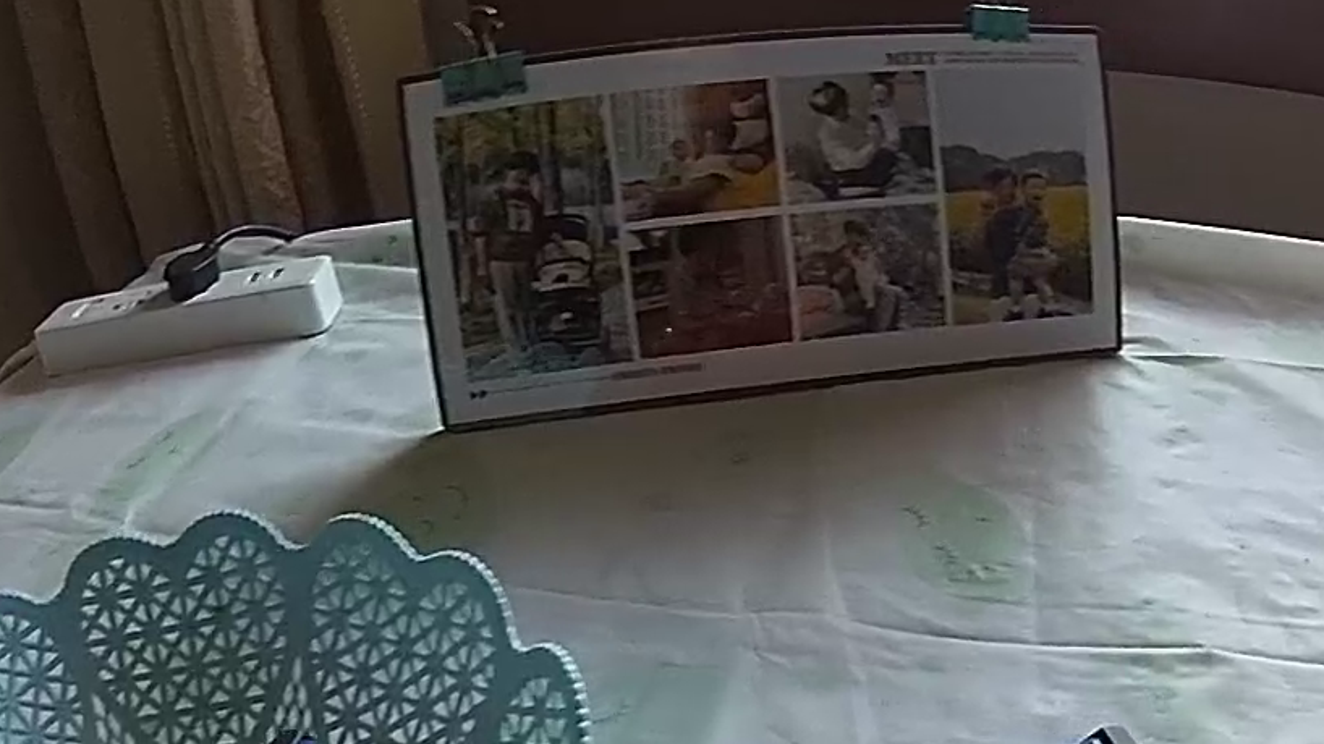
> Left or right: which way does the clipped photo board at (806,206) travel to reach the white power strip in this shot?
left
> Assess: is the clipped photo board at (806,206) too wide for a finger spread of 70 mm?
yes
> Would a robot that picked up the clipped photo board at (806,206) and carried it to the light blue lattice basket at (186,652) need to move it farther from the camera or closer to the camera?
closer
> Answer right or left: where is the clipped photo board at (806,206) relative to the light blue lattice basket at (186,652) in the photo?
right
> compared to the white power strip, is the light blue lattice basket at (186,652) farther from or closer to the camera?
closer
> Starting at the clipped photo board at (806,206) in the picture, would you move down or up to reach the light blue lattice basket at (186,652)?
down
